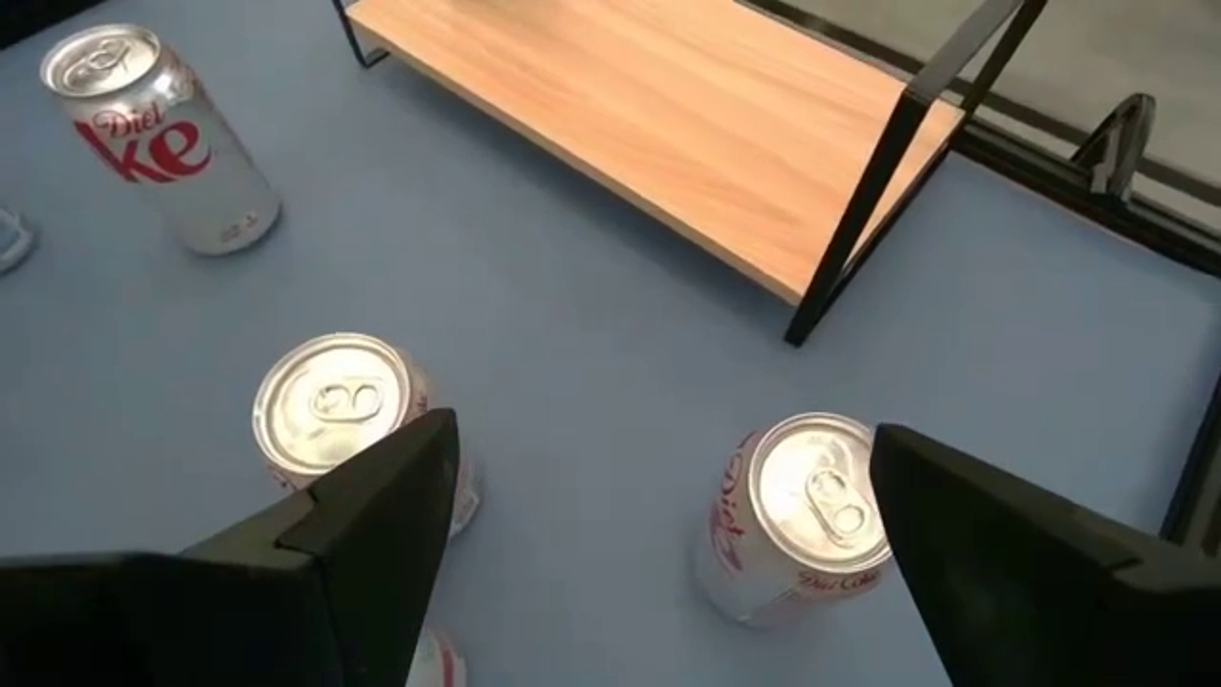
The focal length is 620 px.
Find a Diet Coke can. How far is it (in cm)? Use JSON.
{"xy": [802, 516], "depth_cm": 20.3}
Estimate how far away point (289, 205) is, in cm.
41.8
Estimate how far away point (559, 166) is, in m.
0.445
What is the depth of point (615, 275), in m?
0.396
